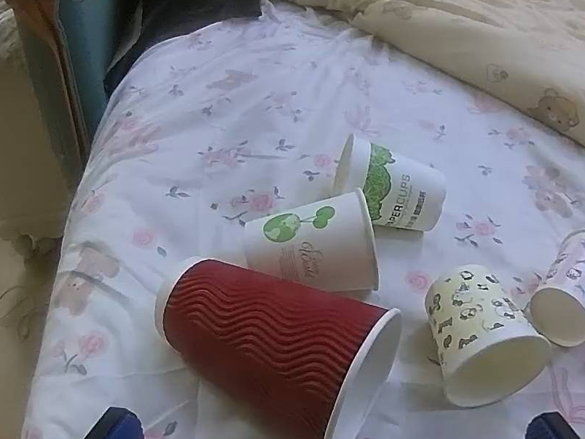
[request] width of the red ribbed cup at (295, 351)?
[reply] ~0.068m.
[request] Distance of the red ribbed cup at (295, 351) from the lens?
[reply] ~0.205m.
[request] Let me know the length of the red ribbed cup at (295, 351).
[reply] ~0.133m.
